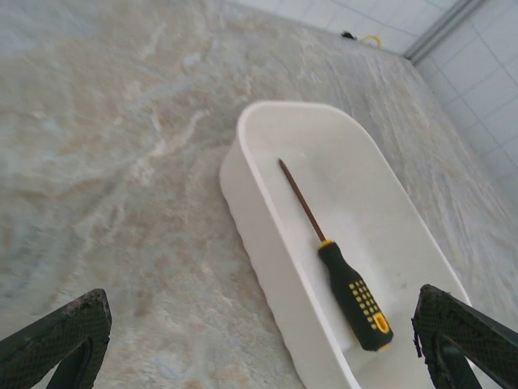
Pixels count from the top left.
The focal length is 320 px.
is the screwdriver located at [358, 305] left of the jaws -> No.
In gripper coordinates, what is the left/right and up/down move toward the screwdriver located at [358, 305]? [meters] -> It's 0.079m to the right and 0.121m down.
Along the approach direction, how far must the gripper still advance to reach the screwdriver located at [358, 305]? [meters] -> Roughly 0.114m ahead of the tips.
